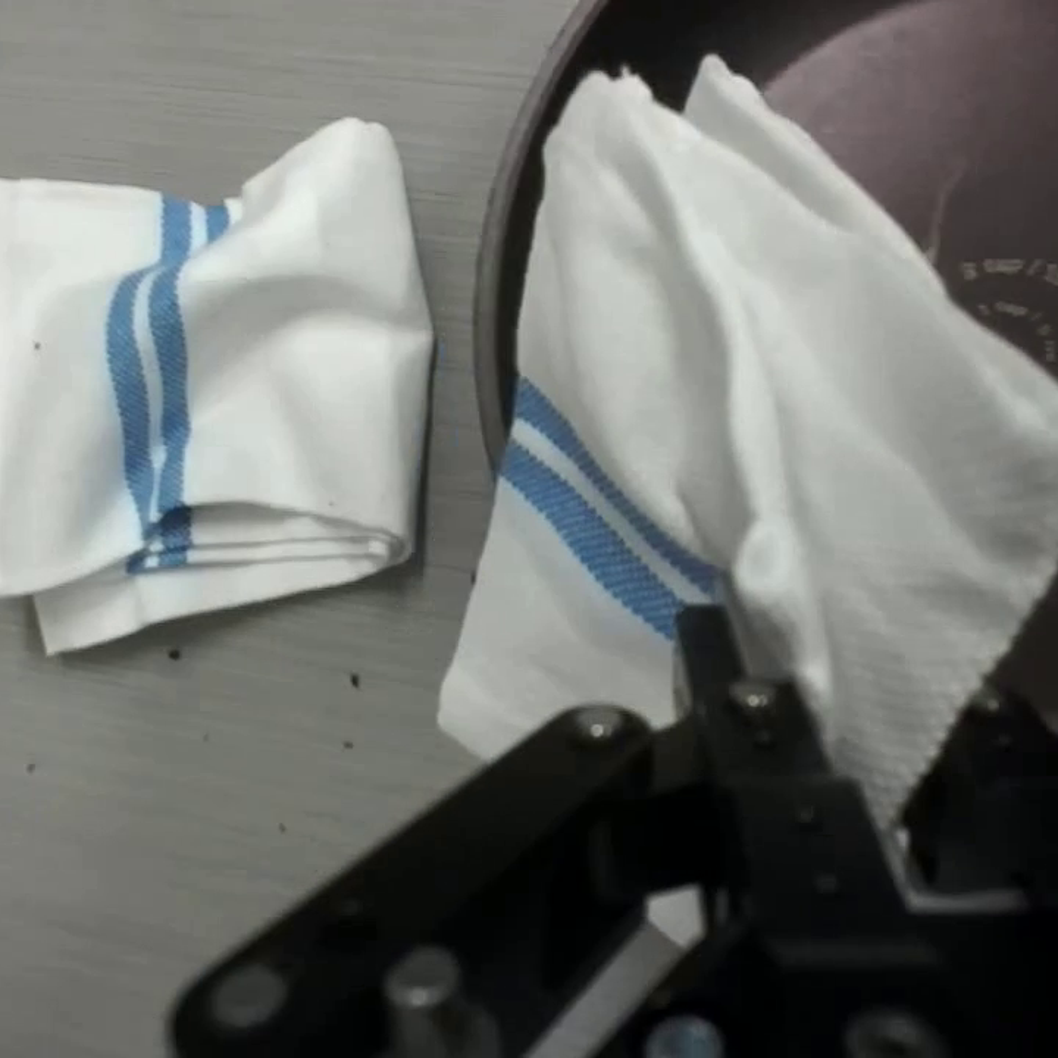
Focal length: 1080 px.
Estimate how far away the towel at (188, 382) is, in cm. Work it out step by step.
Physical size ≈ 14.4 cm
Edge pixels: (160, 194), (222, 606)
Size in pixels = √((222 − 160)² + (606 − 194)²) = 417 px
Distance = focal length × physical size / size in pixels = 1080 × 14.4 / 417 = 37.3 cm
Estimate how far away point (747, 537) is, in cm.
14.5
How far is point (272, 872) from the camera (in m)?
0.387
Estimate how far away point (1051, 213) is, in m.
0.339
